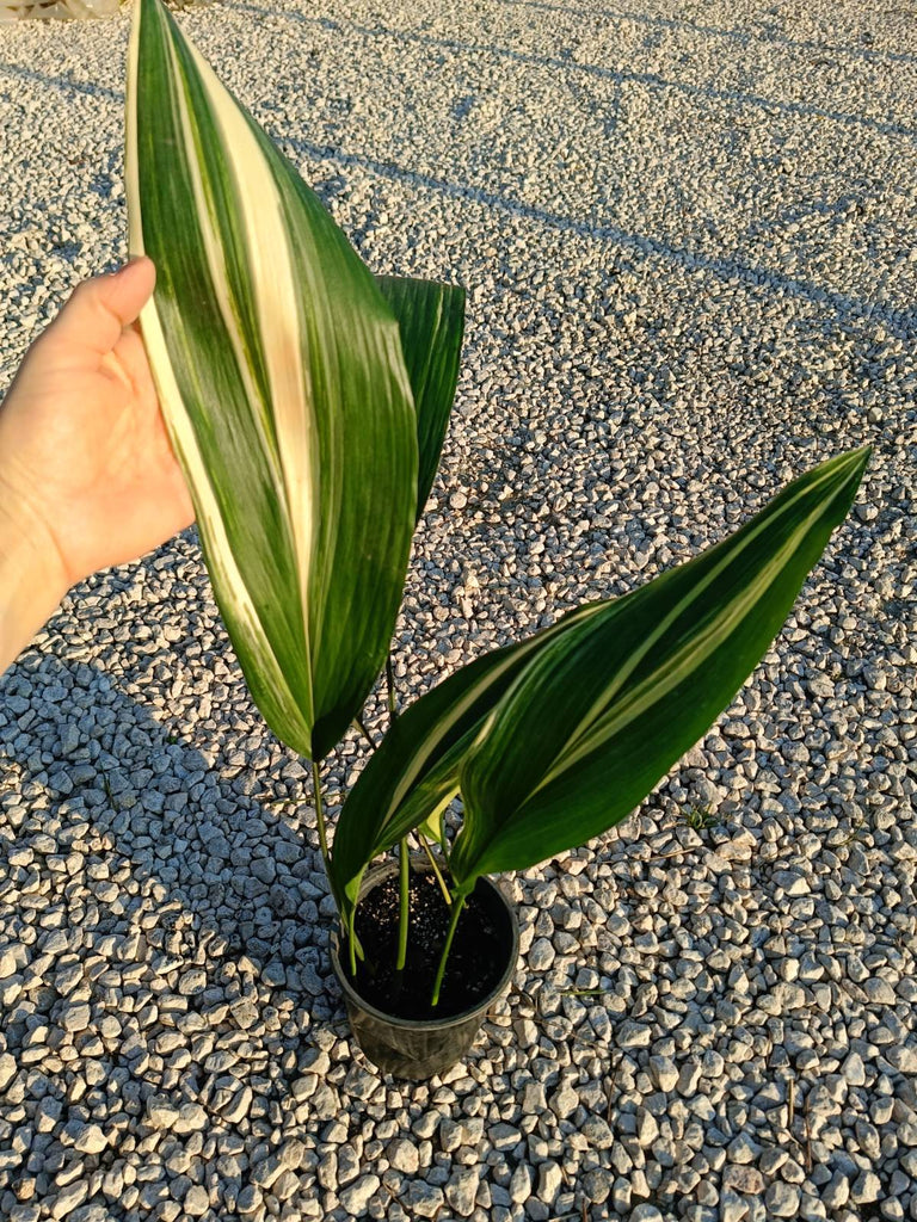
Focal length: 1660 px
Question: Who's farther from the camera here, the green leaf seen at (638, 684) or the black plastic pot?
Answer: Looks like the black plastic pot.

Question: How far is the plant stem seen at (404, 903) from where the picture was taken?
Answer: I'd estimate 1.2 m.

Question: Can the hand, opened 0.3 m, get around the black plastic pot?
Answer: yes

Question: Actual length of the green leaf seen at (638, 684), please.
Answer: Probably 0.3 m.

